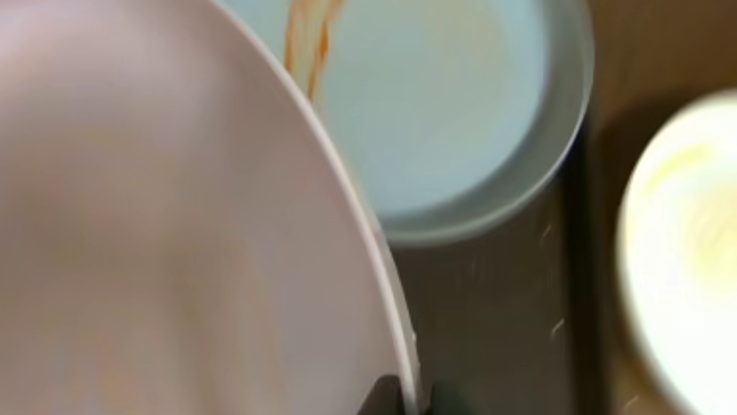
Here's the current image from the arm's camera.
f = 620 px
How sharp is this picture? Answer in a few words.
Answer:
Quite blurry overall.
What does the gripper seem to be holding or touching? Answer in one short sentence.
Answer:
It seems to be gripping the rim of a pale pink dish.
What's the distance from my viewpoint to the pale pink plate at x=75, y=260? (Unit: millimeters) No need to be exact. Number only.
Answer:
136
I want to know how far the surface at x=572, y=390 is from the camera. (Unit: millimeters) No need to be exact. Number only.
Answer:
271
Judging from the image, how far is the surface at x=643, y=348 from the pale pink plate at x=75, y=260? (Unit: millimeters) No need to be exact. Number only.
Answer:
233
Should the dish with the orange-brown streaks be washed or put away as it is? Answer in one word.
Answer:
Washed
